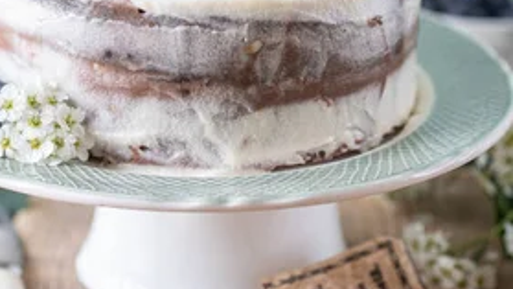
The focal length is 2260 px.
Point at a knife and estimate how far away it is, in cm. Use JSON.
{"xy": [2, 288], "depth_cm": 80.3}
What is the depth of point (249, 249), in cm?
80.2
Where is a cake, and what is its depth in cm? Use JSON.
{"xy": [227, 26], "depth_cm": 73.8}
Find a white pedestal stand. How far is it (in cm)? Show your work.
Pixel: (203, 260)
Opposite edges: (78, 273), (342, 245)
Size in the image = √((342 − 78)² + (273 − 245)²) = 265 px
Physical size ≈ 9.5 cm
Distance = focal length × physical size ÷ size in the image = 2260 × 9.5 ÷ 265 = 81.0 cm
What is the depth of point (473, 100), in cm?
80.9
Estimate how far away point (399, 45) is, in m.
0.782
